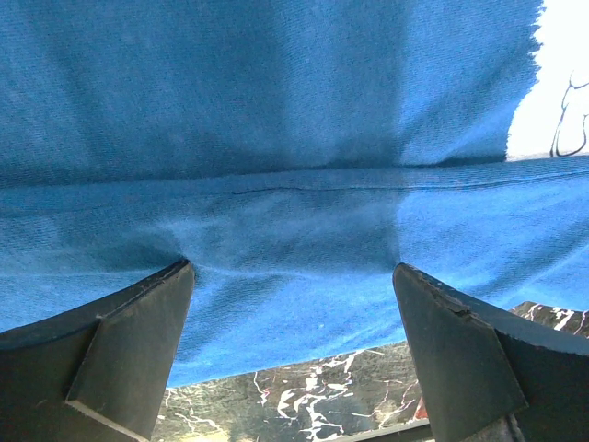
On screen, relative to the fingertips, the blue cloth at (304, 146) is higher.
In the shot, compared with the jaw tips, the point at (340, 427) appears lower.
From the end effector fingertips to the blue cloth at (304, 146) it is 5 cm.
